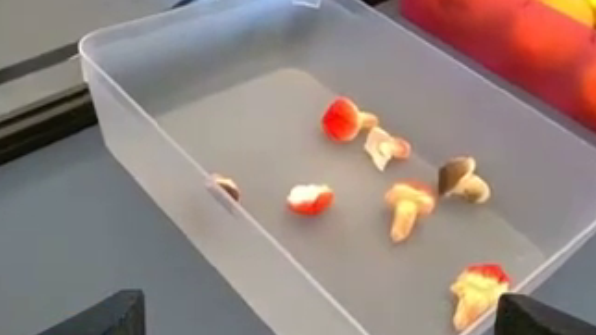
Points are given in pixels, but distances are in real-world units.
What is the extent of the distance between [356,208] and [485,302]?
0.092m

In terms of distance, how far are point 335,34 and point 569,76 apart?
0.178 m

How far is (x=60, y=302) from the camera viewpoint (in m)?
0.280

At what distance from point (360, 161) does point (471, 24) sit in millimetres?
187

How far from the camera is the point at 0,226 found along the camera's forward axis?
1.013 feet

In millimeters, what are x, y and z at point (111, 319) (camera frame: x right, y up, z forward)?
(-29, -24, 91)

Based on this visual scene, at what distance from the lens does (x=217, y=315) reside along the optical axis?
0.953ft

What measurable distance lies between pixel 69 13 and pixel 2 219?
2045 millimetres

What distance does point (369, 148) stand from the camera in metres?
0.393

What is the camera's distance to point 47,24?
6.835ft

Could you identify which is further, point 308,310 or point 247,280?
point 247,280

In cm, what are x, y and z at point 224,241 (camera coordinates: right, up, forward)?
(-3.5, -3.5, 28.2)

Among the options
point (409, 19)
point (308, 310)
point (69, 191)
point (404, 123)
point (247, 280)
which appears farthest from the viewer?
point (409, 19)

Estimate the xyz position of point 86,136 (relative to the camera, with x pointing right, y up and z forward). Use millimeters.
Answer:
(-134, 20, 372)

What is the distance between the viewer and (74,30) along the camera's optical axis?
6.811ft

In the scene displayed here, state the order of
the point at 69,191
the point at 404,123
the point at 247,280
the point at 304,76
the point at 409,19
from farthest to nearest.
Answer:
the point at 409,19 → the point at 304,76 → the point at 404,123 → the point at 69,191 → the point at 247,280

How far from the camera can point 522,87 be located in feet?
1.620

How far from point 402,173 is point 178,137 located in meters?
0.144

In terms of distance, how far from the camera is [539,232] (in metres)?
0.360

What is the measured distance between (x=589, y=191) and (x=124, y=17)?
2.085m

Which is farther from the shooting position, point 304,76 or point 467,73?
point 304,76

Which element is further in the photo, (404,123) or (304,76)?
(304,76)

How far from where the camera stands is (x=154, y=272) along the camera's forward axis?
11.91 inches
